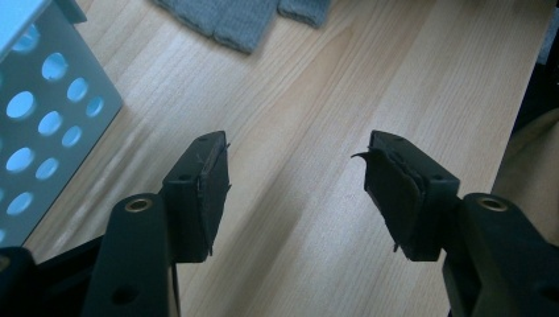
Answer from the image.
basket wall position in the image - (46, 112)
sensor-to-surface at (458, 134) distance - 17.3 centimeters
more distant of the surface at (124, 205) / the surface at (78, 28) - the surface at (78, 28)
